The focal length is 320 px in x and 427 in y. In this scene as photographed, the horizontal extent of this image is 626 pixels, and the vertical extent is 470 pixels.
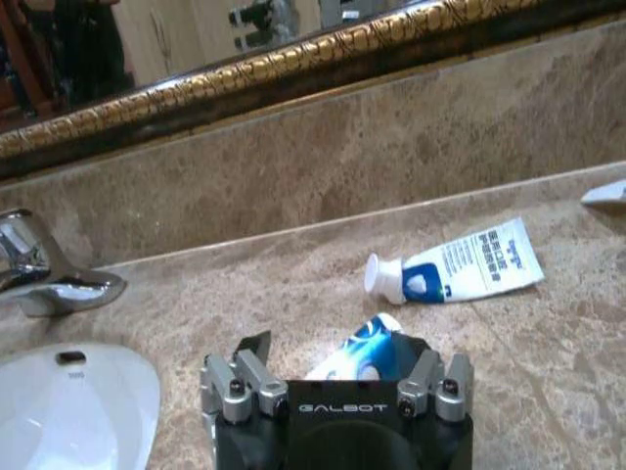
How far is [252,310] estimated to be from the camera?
348 millimetres

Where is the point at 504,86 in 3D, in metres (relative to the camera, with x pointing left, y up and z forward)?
(-0.219, 0.135, 0.363)

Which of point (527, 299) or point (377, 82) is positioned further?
point (377, 82)

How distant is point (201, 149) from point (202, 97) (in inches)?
2.18

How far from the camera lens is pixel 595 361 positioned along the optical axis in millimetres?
220

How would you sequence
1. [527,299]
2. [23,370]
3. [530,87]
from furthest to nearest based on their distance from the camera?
1. [23,370]
2. [530,87]
3. [527,299]

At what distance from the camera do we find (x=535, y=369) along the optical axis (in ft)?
0.740

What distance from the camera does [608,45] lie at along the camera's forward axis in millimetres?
340

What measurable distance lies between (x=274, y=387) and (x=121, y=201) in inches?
17.01

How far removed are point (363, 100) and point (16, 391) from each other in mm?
527

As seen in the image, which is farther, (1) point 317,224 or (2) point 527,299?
(1) point 317,224

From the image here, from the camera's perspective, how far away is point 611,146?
0.375m

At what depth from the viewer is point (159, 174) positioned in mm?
442

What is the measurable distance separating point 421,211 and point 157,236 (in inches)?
15.02

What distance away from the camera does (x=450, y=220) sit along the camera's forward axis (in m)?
0.383

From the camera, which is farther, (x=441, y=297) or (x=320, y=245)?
(x=320, y=245)

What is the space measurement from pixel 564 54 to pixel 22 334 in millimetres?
730

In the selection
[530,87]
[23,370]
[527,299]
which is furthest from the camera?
[23,370]

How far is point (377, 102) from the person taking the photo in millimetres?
383

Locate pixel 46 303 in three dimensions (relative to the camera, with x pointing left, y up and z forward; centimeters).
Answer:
(35.7, -6.1, 41.8)

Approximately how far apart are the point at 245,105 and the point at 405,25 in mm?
198

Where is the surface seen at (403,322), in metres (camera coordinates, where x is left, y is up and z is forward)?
(-0.080, -0.055, 0.286)

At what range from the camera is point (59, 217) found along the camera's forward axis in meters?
0.479
